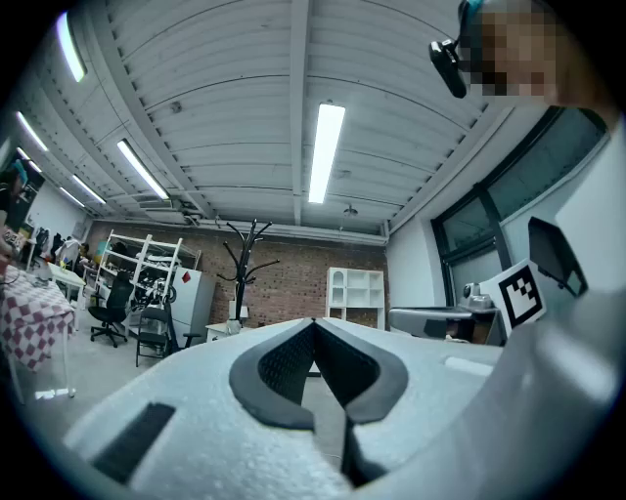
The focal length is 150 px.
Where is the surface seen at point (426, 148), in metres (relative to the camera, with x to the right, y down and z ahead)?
(1.308, -1.137, 1.276)

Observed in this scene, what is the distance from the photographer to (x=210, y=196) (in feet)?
7.844

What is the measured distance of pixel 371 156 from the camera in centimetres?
154.1

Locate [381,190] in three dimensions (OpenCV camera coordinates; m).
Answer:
(1.033, -0.851, 2.054)

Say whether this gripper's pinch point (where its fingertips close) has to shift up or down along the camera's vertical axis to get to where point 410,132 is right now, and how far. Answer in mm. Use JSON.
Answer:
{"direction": "up", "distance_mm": 1260}

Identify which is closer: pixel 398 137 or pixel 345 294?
pixel 398 137

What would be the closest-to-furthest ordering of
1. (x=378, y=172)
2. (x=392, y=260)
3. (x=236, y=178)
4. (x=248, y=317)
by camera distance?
(x=378, y=172), (x=236, y=178), (x=248, y=317), (x=392, y=260)

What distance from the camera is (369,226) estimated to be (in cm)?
301.4

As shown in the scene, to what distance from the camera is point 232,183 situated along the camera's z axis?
207.8cm

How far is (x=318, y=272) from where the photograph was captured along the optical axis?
2756 millimetres

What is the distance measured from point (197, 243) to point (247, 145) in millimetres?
2452

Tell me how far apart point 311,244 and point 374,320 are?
1913mm

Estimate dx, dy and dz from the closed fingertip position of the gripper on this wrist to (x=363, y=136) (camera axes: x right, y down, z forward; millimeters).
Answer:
(520, -1236, 1209)

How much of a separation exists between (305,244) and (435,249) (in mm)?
2280

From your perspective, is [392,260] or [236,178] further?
[392,260]

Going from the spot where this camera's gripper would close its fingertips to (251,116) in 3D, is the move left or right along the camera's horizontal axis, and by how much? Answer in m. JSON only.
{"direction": "left", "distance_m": 0.644}

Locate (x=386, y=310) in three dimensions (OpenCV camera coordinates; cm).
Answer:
(140.4, 122.2, 255.4)

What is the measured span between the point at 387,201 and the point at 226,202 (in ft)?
9.637

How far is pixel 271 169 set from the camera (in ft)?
6.037

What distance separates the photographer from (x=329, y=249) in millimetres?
2946

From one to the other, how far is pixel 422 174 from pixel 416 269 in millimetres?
1413

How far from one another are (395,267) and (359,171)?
1.888 meters

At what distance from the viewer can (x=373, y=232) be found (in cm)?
316.9

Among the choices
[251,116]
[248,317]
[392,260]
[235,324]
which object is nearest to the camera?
[235,324]

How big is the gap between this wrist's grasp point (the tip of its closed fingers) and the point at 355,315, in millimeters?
2798

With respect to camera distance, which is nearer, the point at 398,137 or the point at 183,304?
the point at 398,137

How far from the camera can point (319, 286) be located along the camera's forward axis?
2668mm
